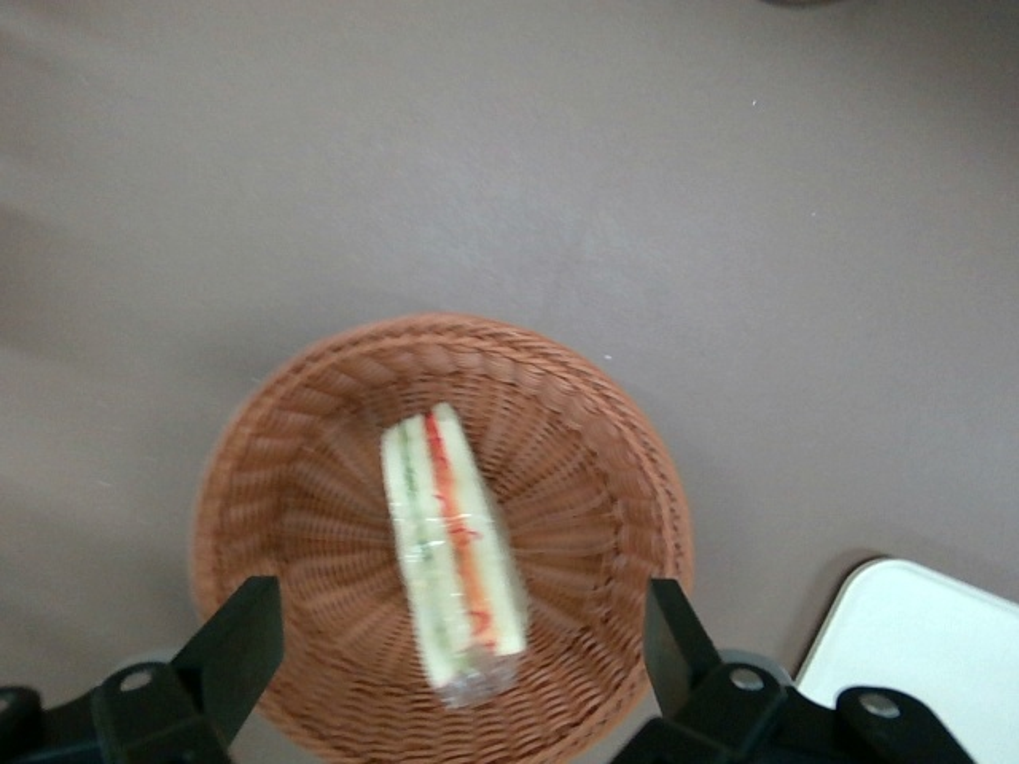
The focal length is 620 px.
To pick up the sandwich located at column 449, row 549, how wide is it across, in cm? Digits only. 5.5
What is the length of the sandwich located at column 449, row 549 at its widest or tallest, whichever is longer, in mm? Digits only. 156
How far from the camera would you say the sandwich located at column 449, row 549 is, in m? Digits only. 0.315
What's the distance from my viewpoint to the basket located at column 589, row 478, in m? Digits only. 0.397
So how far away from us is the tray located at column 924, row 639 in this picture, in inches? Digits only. 16.7
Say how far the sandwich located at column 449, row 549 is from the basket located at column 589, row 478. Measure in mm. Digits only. 118
